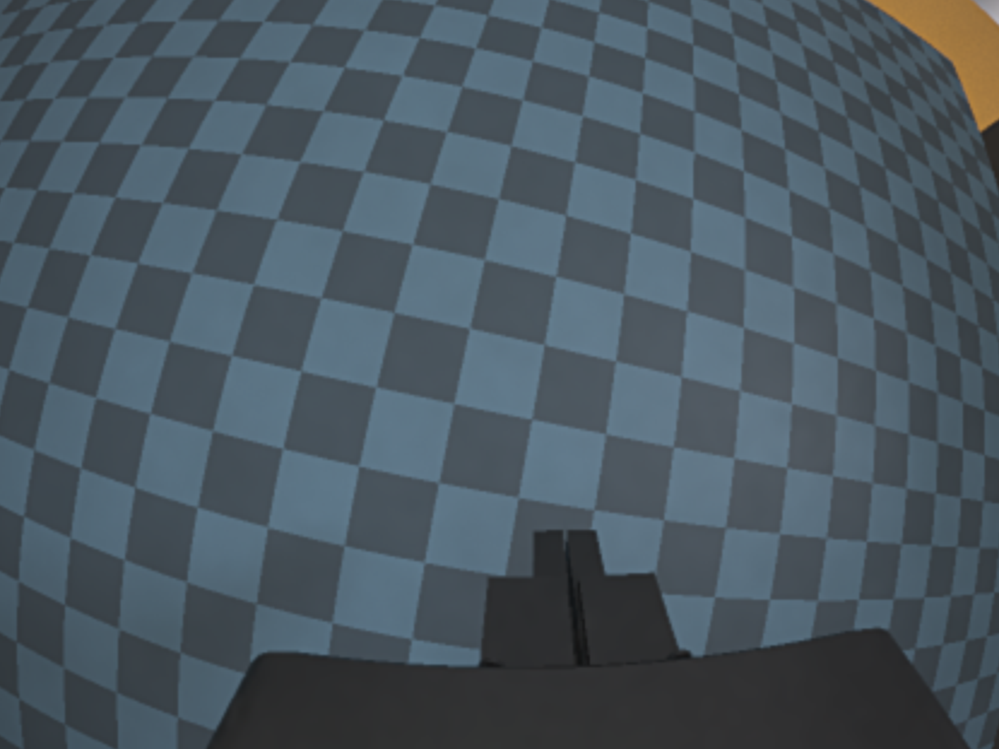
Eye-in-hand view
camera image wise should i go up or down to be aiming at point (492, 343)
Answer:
Up.
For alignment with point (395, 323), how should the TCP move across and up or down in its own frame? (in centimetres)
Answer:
Left by 6.5 centimeters / up by 5.0 centimeters.
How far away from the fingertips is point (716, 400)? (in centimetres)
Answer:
12.0 centimeters.
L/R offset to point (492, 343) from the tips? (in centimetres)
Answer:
Left by 2.5 centimeters.
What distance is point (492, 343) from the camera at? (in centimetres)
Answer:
22.0 centimeters.
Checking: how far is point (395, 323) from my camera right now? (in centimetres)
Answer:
21.4 centimeters.
